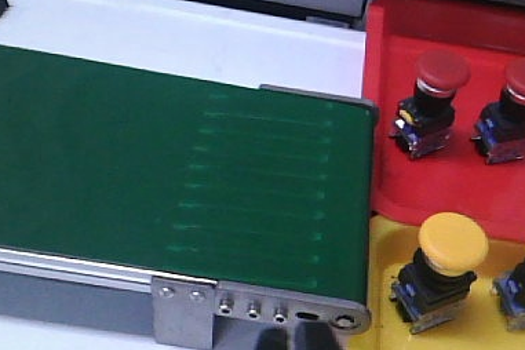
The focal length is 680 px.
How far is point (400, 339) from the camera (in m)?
0.407
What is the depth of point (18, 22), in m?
0.559
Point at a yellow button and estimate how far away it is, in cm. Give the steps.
Location: (452, 240)
Opposite edges: (439, 214), (467, 270)
Span in pixels = sqrt((467 - 439)^2 + (270 - 214)^2) = 63 px
True span ≈ 3.6 cm
Depth = focal length * true span / span in pixels = 680 * 3.6 / 63 = 38.9 cm
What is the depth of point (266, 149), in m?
0.403
